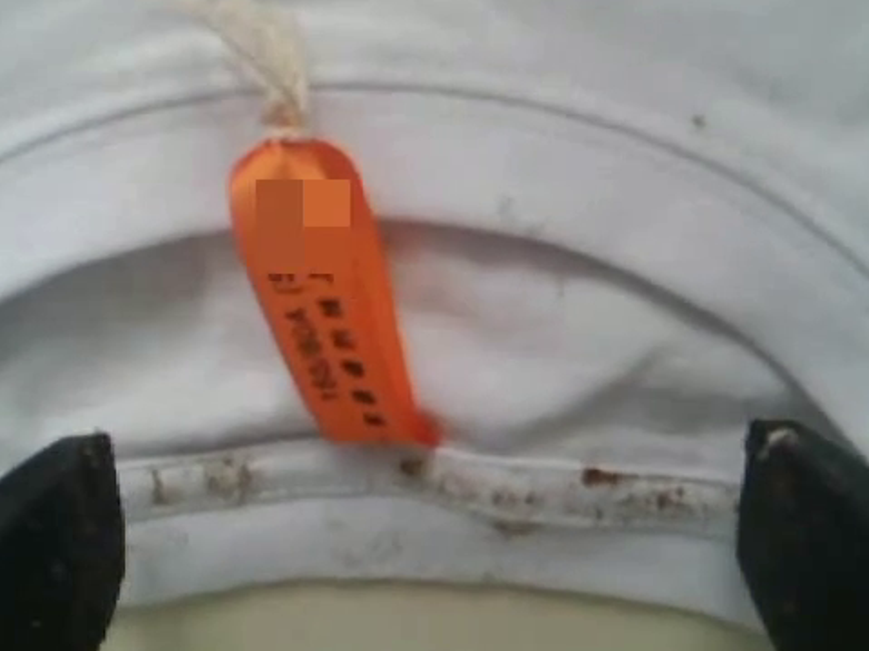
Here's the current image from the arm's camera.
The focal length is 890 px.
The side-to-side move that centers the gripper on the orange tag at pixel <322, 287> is 0.013 meters left.
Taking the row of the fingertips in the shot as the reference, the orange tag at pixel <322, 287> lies above it.
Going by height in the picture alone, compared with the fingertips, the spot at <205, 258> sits higher.
